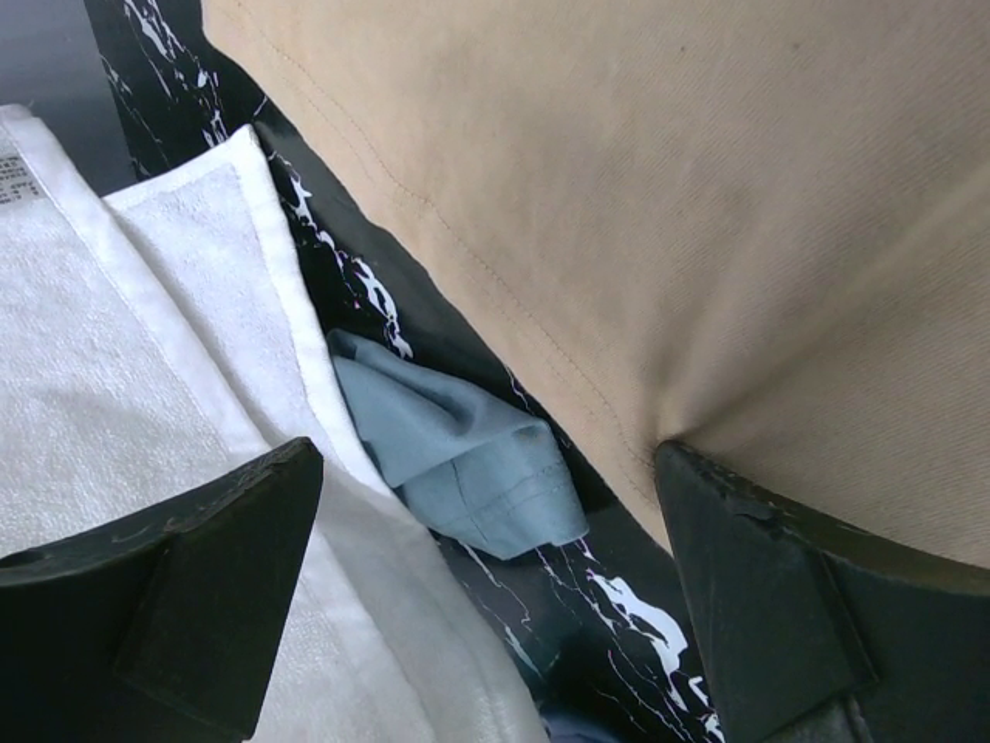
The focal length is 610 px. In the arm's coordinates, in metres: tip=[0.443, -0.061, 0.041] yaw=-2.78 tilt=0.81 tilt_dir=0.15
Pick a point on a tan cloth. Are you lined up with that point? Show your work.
Tan cloth: at (706, 212)
Where the gripper would land if it went straight down: (554, 408)
Offset right in the picture: about 0.027 m
Offset up in the picture: about 0.065 m
Picture right, in the arm's axes = (cos(yaw), sin(yaw)) = (cos(-2.78), sin(-2.78)) = (-0.935, -0.354)
Picture up, in the arm's axes = (-sin(yaw), cos(yaw)) = (0.354, -0.935)
Move = offset right * picture right + offset up * picture up = 0.027 * (-0.935, -0.354) + 0.065 * (0.354, -0.935) = (-0.002, -0.070) m
Goal = tip + move = (0.443, -0.061) + (-0.002, -0.070) = (0.441, -0.131) m
Length of the move = sqrt((-0.002)^2 + (-0.070)^2) = 0.070 m
Lined up (within 0.02 m)? 0.070 >= 0.02, so no
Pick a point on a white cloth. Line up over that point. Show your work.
White cloth: at (163, 341)
Where the gripper would land if it went straight down: (554, 408)
Offset right in the picture: about -0.169 m
Offset up in the picture: about -0.043 m, after correcting for the viewing angle (in raw pixels, the point is above the landing spot)
Picture right, in the arm's axes = (cos(yaw), sin(yaw)) = (cos(-2.78), sin(-2.78)) = (-0.935, -0.354)
Picture up, in the arm's axes = (-sin(yaw), cos(yaw)) = (0.354, -0.935)
Move = offset right * picture right + offset up * picture up = -0.169 * (-0.935, -0.354) + (-0.043) * (0.354, -0.935) = (0.143, 0.100) m
Goal = tip + move = (0.443, -0.061) + (0.143, 0.100) = (0.586, 0.039) m
Length of the move = sqrt(0.143^2 + 0.100^2) = 0.174 m
Lined up before moving (within 0.02 m)? 0.174 >= 0.02, so no
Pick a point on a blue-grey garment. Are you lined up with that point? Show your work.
Blue-grey garment: at (475, 465)
Where the gripper would land if it went straight down: (554, 408)
Offset right in the picture: about -0.035 m
Offset up in the picture: about -0.052 m
Picture right, in the arm's axes = (cos(yaw), sin(yaw)) = (cos(-2.78), sin(-2.78)) = (-0.935, -0.354)
Picture up, in the arm's axes = (-sin(yaw), cos(yaw)) = (0.354, -0.935)
Move = offset right * picture right + offset up * picture up = -0.035 * (-0.935, -0.354) + (-0.052) * (0.354, -0.935) = (0.014, 0.061) m
Goal = tip + move = (0.443, -0.061) + (0.014, 0.061) = (0.457, 0.000) m
Length of the move = sqrt(0.014^2 + 0.061^2) = 0.063 m
Lined up (within 0.02 m)? 0.063 >= 0.02, so no
